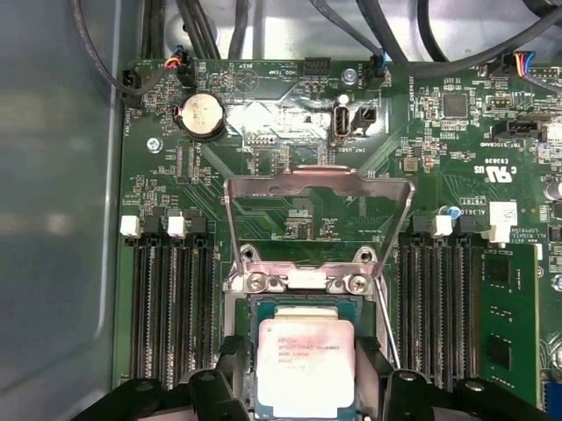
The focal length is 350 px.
In this image, the depth of the motherboard at (158, 167) is roughly 168mm.
The cpu at (306, 364) has a depth from the camera of 157mm.
In camera coordinates, pixel (326, 221) has a depth of 166mm.
The Euclidean distance from pixel (326, 221) to the motherboard at (158, 167) measures 85mm.
The range from the camera to pixel (257, 66) is 171mm.
